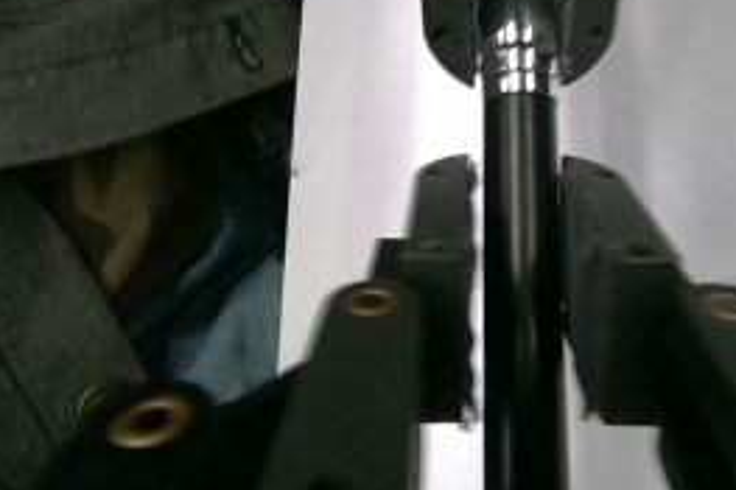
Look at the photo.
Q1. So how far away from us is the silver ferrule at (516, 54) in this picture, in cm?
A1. about 9.7 cm

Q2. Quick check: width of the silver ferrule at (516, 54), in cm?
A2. about 1.2 cm

